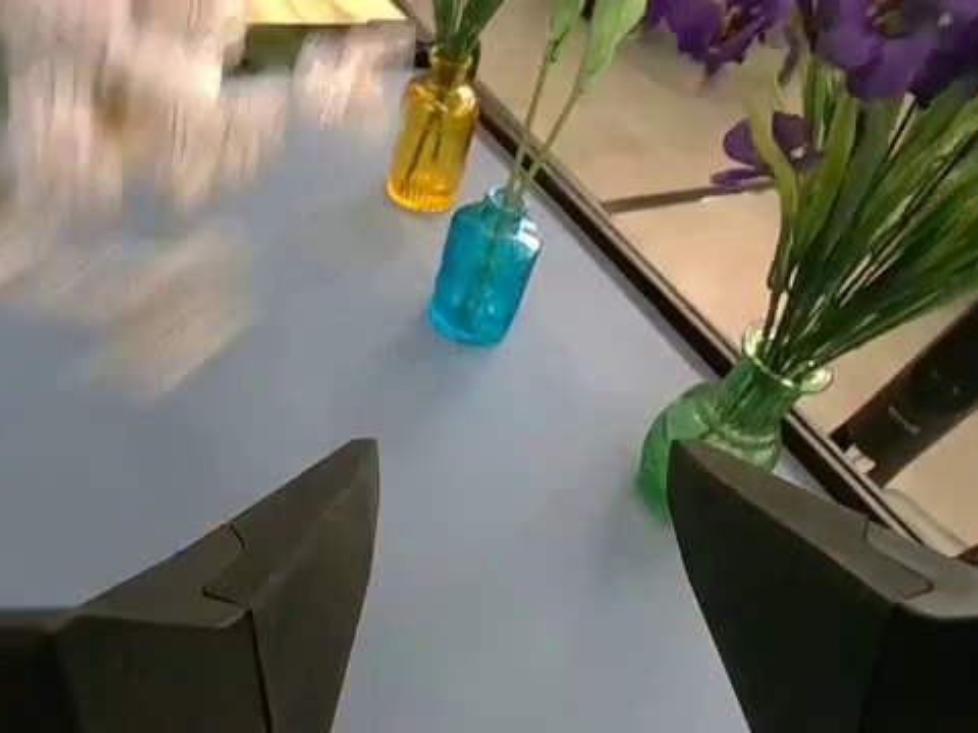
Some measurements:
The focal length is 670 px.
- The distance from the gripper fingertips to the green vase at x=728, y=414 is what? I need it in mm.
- 294 mm.
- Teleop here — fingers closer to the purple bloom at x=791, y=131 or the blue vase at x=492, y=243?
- The purple bloom.
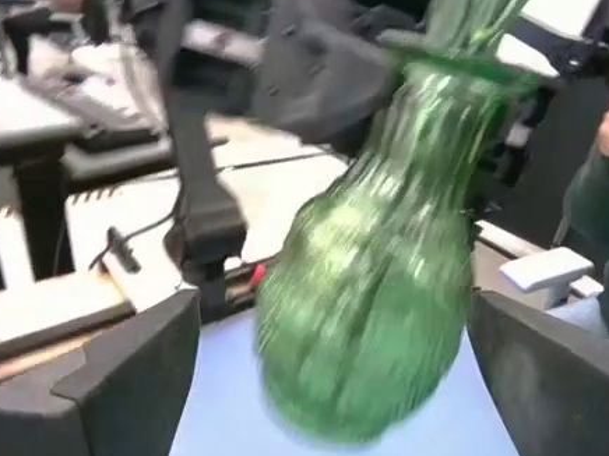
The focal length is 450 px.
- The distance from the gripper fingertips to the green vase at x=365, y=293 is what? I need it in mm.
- 14 mm.
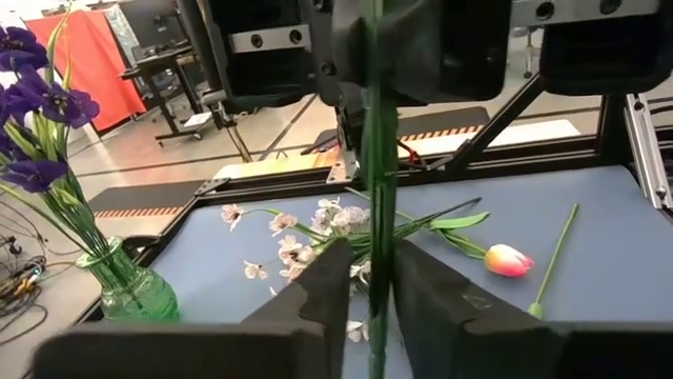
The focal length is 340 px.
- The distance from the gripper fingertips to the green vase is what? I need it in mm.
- 386 mm.
